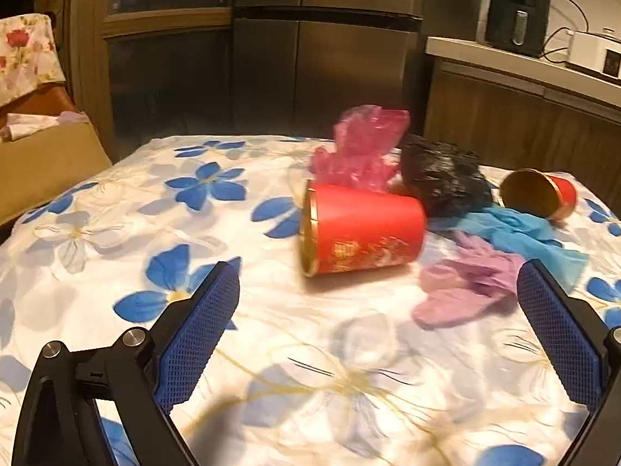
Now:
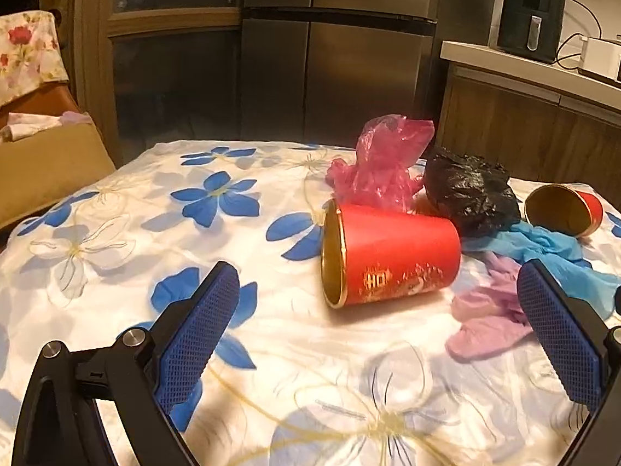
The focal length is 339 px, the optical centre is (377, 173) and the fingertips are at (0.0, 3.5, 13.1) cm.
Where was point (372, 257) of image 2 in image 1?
[341, 230]
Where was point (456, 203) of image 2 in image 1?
[426, 185]
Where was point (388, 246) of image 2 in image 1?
[356, 220]
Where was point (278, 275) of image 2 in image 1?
[260, 251]
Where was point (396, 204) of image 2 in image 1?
[371, 187]
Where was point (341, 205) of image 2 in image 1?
[316, 185]
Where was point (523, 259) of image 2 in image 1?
[492, 239]
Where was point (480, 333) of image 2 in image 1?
[444, 303]
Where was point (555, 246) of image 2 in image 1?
[524, 226]
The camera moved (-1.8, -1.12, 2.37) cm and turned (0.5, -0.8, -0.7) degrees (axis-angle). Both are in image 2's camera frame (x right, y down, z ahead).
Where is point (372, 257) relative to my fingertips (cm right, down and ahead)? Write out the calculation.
Match in image 1: (341, 230)
Lens distortion: small
Without the rotation = (341, 230) rotated by (-0.5, 0.8, 0.7) degrees = (345, 233)
Parallax in x = 345 - 372 = -27 px
Pixels from centre = 345 - 377 = -32 px
Depth = (focal length * move right - pixels from centre * move ahead) / parallax = (339 * (-1.8) - (-32) * 2.37) / (-27) = (-610.2 - (-75.84)) / (-27) = -534.36 / (-27) = 19.8 cm
Right of the camera = (x - centre x) * depth / focal length = (372 - 377) * 19.8 / 339 = -0.3 cm
Down from the camera = (y - centre y) * depth / focal length = (257 - 173) * 19.8 / 339 = 4.9 cm
From the fingertips = (right, down, depth) - fingertips = (-0.3, 4.9, 19.8) - (0.0, 3.5, 13.1) = (-0.3, 1.4, 6.7) cm
If I closed now, would that point be between the fingertips? no
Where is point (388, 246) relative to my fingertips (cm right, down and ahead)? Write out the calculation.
Match in image 1: (356, 220)
Lens distortion: small
Without the rotation = (356, 220) rotated by (-0.5, 0.8, 0.7) degrees = (360, 223)
Parallax in x = 360 - 388 = -28 px
Pixels from centre = 360 - 377 = -17 px
Depth = (focal length * move right - pixels from centre * move ahead) / parallax = (339 * (-1.8) - (-17) * 2.37) / (-28) = (-610.2 - (-40.29)) / (-28) = -569.91 / (-28) = 20.4 cm
Right of the camera = (x - centre x) * depth / focal length = (388 - 377) * 20.4 / 339 = 0.7 cm
Down from the camera = (y - centre y) * depth / focal length = (246 - 173) * 20.4 / 339 = 4.4 cm
From the fingertips = (right, down, depth) - fingertips = (0.7, 4.4, 20.4) - (0.0, 3.5, 13.1) = (0.7, 0.9, 7.3) cm
If I closed now, would that point be between the fingertips? no
